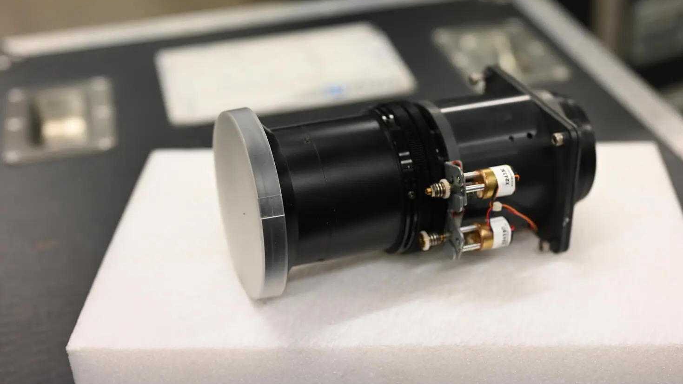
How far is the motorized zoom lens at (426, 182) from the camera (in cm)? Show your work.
Endpoints: (219, 208), (595, 148)
Actual span ≈ 30.2 cm
Apparent span = √((595 − 219)² + (208 − 148)²) = 381 px
Focal length ≈ 1050 px
Depth = focal length × actual span / apparent span = 1050 × 30.2 / 381 = 83.2 cm
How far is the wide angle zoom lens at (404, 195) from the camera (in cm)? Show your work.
Endpoints: (220, 207), (595, 148)
Actual span ≈ 30.2 cm
Apparent span = √((595 − 220)² + (207 − 148)²) = 380 px
Depth = focal length × actual span / apparent span = 1050 × 30.2 / 380 = 83.4 cm
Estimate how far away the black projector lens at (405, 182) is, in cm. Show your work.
Endpoints: (219, 208), (595, 148)
Actual span ≈ 30.2 cm
Apparent span = √((595 − 219)² + (208 − 148)²) = 381 px
Depth = focal length × actual span / apparent span = 1050 × 30.2 / 381 = 83.2 cm
